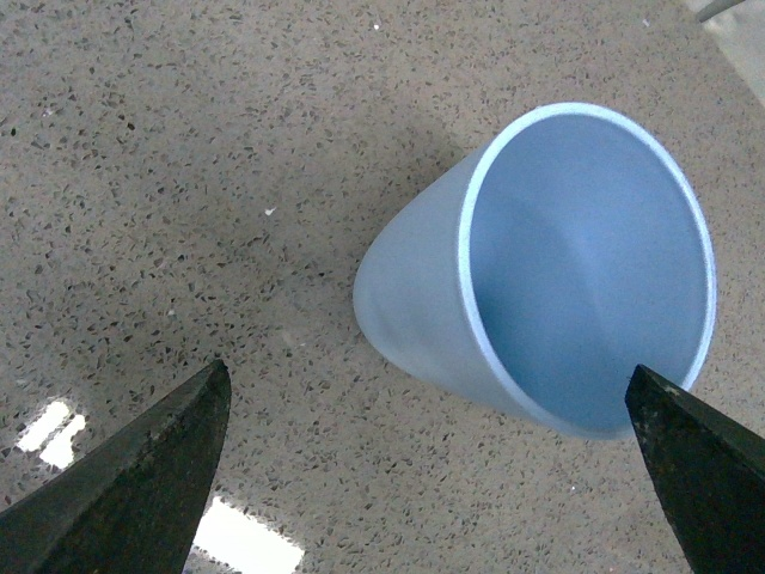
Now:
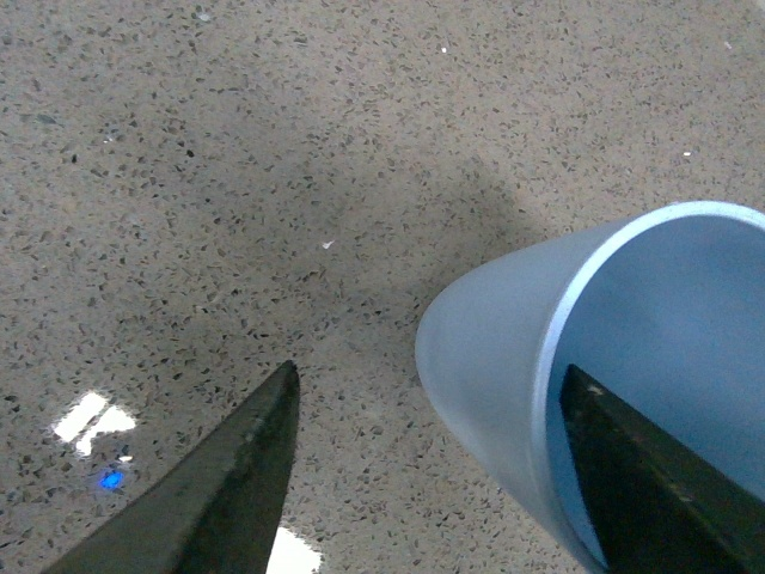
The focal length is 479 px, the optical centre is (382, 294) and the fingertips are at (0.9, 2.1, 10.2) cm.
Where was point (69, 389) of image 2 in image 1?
[19, 354]
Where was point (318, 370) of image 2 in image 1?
[265, 329]
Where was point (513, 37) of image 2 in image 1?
[442, 14]
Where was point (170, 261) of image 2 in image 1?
[115, 229]
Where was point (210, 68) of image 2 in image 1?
[147, 44]
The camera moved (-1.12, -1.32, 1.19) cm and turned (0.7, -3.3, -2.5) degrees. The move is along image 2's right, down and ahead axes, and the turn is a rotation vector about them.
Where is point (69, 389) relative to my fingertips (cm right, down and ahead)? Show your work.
Match in image 1: (19, 354)
Lens distortion: small
With the camera's turn undone = (19, 354) rotated by (-0.7, 3.3, 2.5) degrees = (58, 343)
Disparity in y = 343 - 389 = -46 px
Pixels from centre = 343 - 294 = 49 px
Depth = (focal length * move down - pixels from centre * move ahead) / disparity = (479 * (-1.32) - 49 * 1.19) / (-46) = (-632.28 - 58.31) / (-46) = -690.59 / (-46) = 15.0 cm
Right of the camera = (x - centre x) * depth / focal length = (69 - 382) * 15.0 / 479 = -9.8 cm
Down from the camera = (y - centre y) * depth / focal length = (389 - 294) * 15.0 / 479 = 3.0 cm
Offset = (right, down, depth) - fingertips = (-9.8, 3.0, 15.0) - (0.9, 2.1, 10.2) = (-10.7, 0.9, 4.8) cm
Between the fingers? no
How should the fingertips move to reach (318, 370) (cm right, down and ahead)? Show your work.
Match in image 1: (265, 329)
Lens distortion: small
With the camera's turn undone = (265, 329) rotated by (-0.7, 3.3, 2.5) degrees = (292, 330)
Disparity in y = 330 - 370 = -40 px
Pixels from centre = 330 - 294 = 36 px
Depth = (focal length * move down - pixels from centre * move ahead) / disparity = (479 * (-1.32) - 36 * 1.19) / (-40) = (-632.28 - 42.84) / (-40) = -675.12 / (-40) = 16.9 cm
Right of the camera = (x - centre x) * depth / focal length = (318 - 382) * 16.9 / 479 = -2.3 cm
Down from the camera = (y - centre y) * depth / focal length = (370 - 294) * 16.9 / 479 = 2.7 cm
Offset = (right, down, depth) - fingertips = (-2.3, 2.7, 16.9) - (0.9, 2.1, 10.2) = (-3.2, 0.6, 6.7) cm
Between the fingers? no
